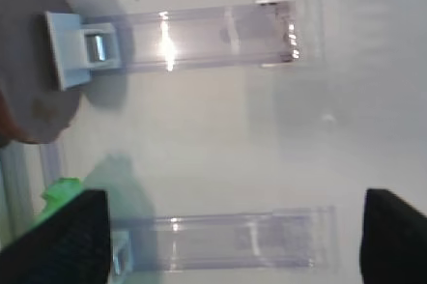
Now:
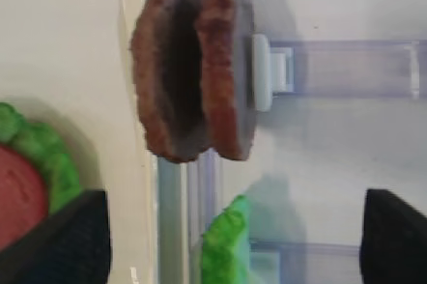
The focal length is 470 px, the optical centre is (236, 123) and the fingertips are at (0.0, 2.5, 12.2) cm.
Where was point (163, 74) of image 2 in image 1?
out of view
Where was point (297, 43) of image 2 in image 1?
[119, 18]
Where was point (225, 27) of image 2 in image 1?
out of view
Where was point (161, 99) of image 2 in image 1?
out of view
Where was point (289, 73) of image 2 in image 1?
[109, 49]
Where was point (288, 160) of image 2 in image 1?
[130, 137]
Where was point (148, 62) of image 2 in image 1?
out of view
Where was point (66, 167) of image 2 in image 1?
out of view
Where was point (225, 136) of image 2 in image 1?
out of view
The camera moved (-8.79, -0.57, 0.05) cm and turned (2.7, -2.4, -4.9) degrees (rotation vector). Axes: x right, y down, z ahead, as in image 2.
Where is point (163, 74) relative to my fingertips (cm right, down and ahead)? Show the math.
Same point in image 1: out of view, so can't triangulate
Depth by eye ≈ 20.8 cm
Right of the camera = (x - centre x) * depth / focal length = (163 - 236) * 20.8 / 470 = -3.2 cm
Down from the camera = (y - centre y) * depth / focal length = (74 - 123) * 20.8 / 470 = -2.2 cm
From the fingertips = (right, down, depth) - fingertips = (-3.2, -2.2, 20.8) - (0.0, 2.5, 12.2) = (-3.2, -4.7, 8.6) cm
If I closed now, would that point be between the fingertips? no
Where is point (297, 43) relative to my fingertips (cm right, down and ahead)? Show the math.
Same point in image 1: (119, 18)
Lens distortion: small
Without the rotation = (119, 18) rotated by (-2.7, 2.4, 4.9) degrees = (149, 33)
Disparity in x = 149 - 297 = -148 px
Pixels from centre = 149 - 236 = -87 px
Depth = (focal length * move right - pixels from centre * move ahead) / disparity = (470 * (-8.79) - (-87) * 0.05) / (-148) = (-4131.3 - (-4.35)) / (-148) = -4126.95 / (-148) = 27.9 cm
Right of the camera = (x - centre x) * depth / focal length = (297 - 236) * 27.9 / 470 = 3.6 cm
Down from the camera = (y - centre y) * depth / focal length = (43 - 123) * 27.9 / 470 = -4.7 cm
From the fingertips = (right, down, depth) - fingertips = (3.6, -4.7, 27.9) - (0.0, 2.5, 12.2) = (3.6, -7.2, 15.7) cm
If I closed now, would that point be between the fingertips? no
